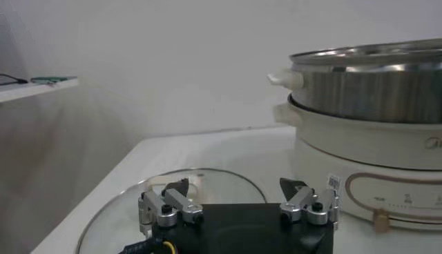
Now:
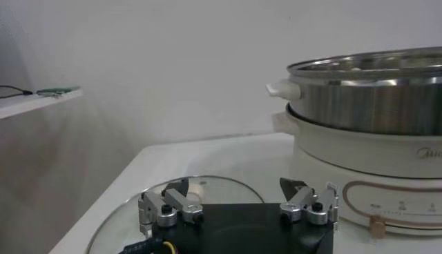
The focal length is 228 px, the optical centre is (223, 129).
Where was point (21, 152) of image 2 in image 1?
[16, 143]
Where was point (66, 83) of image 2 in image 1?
[63, 74]
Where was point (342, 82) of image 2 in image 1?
[348, 68]
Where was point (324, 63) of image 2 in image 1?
[328, 55]
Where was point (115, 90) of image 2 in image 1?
[113, 81]
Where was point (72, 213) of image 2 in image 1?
[68, 206]
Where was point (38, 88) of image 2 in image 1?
[33, 76]
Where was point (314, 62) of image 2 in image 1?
[318, 53]
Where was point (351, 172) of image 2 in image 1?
[355, 164]
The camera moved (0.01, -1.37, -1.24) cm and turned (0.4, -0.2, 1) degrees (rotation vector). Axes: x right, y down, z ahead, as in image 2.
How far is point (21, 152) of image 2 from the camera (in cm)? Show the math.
In image 1: (16, 143)
Lens distortion: small
Without the rotation = (16, 143) rotated by (-0.4, 0.2, -1) degrees = (18, 148)
Disparity in y = 148 - 152 = -4 px, too small to triangulate
Depth by eye ~ 76.4 cm
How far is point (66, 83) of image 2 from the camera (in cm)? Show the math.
In image 1: (63, 74)
Lens distortion: small
Without the rotation = (63, 74) rotated by (-0.4, 0.2, -1) degrees = (64, 79)
Disparity in y = 79 - 83 = -4 px, too small to triangulate
Depth by eye ~ 68.3 cm
